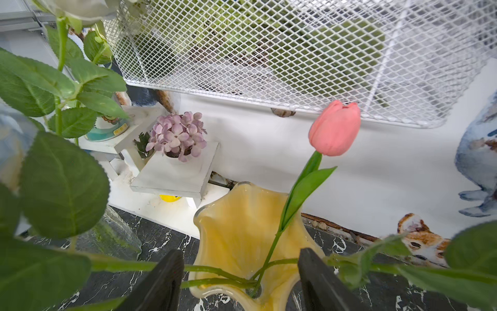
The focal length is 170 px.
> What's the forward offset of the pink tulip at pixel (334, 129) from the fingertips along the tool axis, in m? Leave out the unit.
0.07
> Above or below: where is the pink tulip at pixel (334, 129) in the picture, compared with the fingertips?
above
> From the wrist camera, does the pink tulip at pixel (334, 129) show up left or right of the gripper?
right
